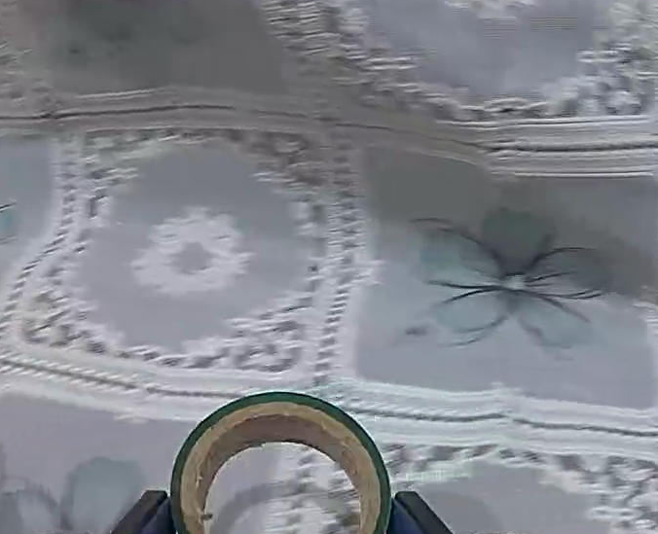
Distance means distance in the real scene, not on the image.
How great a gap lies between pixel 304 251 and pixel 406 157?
60mm

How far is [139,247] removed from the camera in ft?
0.939

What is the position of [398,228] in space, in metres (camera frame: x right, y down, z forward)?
(0.025, -0.014, 0.265)

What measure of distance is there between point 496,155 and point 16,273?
192 millimetres

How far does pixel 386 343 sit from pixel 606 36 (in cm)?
12.5

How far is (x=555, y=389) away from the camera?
23.1 cm

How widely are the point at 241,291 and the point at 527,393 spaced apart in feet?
0.356

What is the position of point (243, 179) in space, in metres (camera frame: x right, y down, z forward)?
(-0.032, -0.033, 0.277)

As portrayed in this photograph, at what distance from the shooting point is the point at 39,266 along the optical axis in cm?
28.3

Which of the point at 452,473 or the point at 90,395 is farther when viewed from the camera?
the point at 90,395

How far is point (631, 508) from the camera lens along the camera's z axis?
0.197 metres

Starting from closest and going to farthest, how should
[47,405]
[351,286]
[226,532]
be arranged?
[226,532], [47,405], [351,286]

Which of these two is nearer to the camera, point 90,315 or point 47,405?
point 47,405

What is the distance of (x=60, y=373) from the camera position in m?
0.248

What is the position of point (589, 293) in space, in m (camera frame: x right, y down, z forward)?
(0.094, 0.008, 0.252)

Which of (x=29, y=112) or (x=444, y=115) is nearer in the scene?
(x=444, y=115)

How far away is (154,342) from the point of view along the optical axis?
10.10 inches

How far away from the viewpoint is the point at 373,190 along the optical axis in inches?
10.13

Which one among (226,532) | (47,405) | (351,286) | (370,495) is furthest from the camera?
(351,286)

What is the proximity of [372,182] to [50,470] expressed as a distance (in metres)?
0.147

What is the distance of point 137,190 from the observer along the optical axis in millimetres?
293

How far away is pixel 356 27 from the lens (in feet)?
0.688

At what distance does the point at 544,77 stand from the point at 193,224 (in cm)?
14.8
